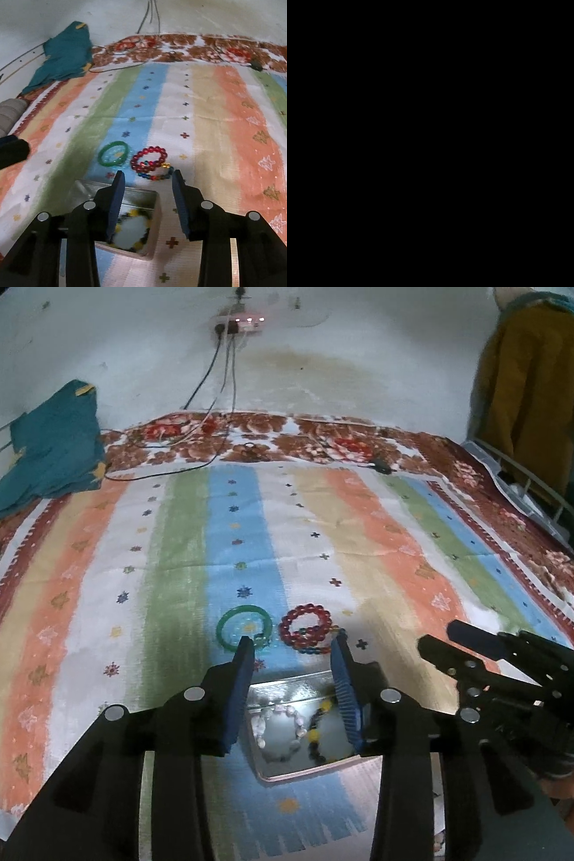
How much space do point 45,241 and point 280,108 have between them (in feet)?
1.969

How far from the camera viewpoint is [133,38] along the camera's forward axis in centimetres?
88.2

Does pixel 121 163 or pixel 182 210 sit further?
pixel 121 163

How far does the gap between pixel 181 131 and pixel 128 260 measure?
11.35 inches

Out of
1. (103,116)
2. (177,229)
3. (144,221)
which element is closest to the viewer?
(177,229)

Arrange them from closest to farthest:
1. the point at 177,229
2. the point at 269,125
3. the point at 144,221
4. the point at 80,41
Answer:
the point at 177,229, the point at 144,221, the point at 269,125, the point at 80,41

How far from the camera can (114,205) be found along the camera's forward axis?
86 millimetres

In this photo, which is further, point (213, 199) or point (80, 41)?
point (80, 41)

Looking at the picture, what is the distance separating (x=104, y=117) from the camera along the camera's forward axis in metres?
0.457

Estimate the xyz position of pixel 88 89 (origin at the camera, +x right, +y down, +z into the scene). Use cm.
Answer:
(-22.9, -22.1, 60.8)

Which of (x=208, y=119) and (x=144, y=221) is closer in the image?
(x=144, y=221)

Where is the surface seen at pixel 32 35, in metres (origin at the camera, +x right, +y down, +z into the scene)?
(-0.886, -0.820, 0.792)

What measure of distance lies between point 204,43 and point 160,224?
0.893 m

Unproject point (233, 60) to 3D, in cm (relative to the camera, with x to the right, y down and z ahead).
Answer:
(43.9, -40.6, 61.7)

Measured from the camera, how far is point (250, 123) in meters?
0.340

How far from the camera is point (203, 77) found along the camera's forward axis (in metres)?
0.534

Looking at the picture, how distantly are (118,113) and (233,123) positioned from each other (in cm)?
31.9

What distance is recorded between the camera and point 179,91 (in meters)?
0.484

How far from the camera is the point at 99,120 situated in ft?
1.473

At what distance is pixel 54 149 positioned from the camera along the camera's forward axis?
0.393m

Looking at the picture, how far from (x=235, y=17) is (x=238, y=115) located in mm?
779

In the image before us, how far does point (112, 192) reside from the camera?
0.305 ft

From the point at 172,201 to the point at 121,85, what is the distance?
46.7 centimetres
